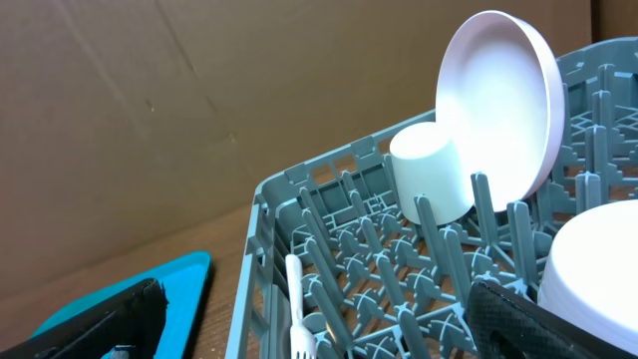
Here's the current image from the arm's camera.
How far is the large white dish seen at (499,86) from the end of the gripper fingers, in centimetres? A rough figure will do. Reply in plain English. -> Distance from the claw tips to the large white dish seen at (499,86) is estimated at 29 cm.
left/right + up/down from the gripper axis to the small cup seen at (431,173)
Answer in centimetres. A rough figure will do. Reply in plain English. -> To line the gripper up with the small cup seen at (431,173) in its own frame, it should move 10 cm to the right and 5 cm down.
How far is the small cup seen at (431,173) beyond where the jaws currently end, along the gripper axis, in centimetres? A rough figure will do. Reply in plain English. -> For the fingertips to be even with the small cup seen at (431,173), the arm must advance 20 cm.
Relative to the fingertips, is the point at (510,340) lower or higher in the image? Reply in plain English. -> In the image, the point at (510,340) appears lower than the fingertips.
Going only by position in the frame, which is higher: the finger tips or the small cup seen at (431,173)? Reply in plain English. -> The small cup seen at (431,173) is higher in the frame.
